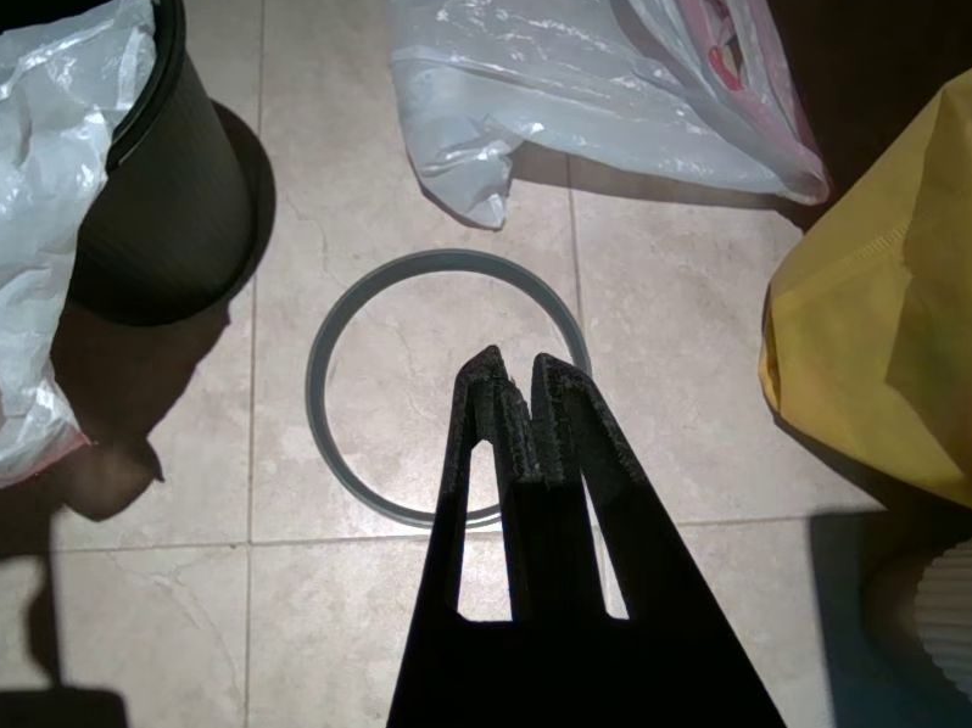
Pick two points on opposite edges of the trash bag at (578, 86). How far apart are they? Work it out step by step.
Physical span ≈ 34.3 cm
Opposite edges: (397, 100), (788, 72)
Span in the image = √((788 − 397)² + (100 − 72)²) = 392 px
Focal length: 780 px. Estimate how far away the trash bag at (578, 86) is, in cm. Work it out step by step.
Distance from the camera = focal length × physical span ÷ span in the image = 780 × 34.3 ÷ 392 = 68.2 cm
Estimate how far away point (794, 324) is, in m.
0.628
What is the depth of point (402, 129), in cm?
71.9
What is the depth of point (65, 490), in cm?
68.3
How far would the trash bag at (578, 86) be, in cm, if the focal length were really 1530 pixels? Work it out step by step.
Distance from the camera = focal length × physical span ÷ span in the image = 1530 × 34.3 ÷ 392 = 133.9 cm
